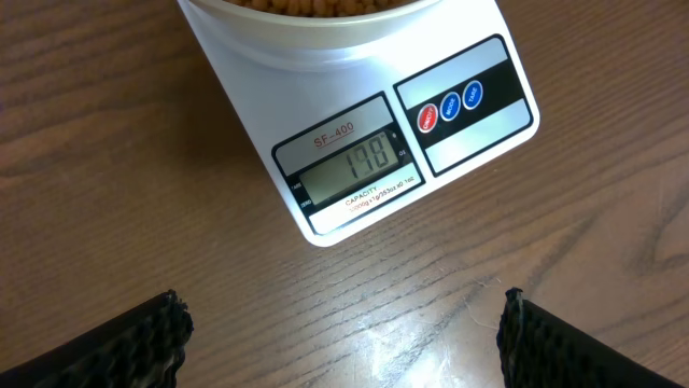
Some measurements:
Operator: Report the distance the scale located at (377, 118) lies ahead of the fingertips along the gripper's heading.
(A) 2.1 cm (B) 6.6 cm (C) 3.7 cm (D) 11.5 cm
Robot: (D)
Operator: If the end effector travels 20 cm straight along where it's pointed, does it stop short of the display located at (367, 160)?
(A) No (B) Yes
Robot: (A)
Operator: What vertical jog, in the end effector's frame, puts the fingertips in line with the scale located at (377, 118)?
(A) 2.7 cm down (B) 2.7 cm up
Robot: (B)
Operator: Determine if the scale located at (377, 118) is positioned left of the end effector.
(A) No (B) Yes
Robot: (A)
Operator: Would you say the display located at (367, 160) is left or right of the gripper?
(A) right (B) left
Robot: (A)
